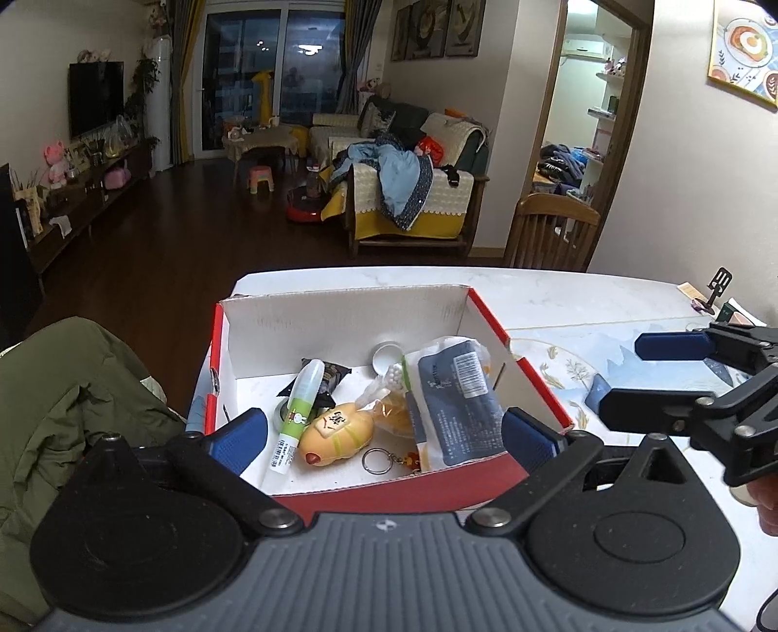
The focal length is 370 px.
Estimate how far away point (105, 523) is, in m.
0.045
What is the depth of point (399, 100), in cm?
340.4
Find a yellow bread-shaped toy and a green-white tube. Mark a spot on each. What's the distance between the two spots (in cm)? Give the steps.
Yellow bread-shaped toy: pixel (336, 433), depth ≈ 30.8 cm
Green-white tube: pixel (299, 409), depth ≈ 31.2 cm
Difference in the image plane ≈ 3.9 cm
Depth difference = 31.2 - 30.8 = 0.4 cm
Total distance = sqrt(difference in the image plane^2 + depth difference^2) = sqrt(3.9^2 + 0.4^2) = 3.9 cm
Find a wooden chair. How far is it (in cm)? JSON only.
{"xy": [555, 229], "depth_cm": 129.4}
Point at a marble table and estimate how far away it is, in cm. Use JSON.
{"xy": [559, 292], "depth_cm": 66.2}
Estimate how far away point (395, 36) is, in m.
3.293
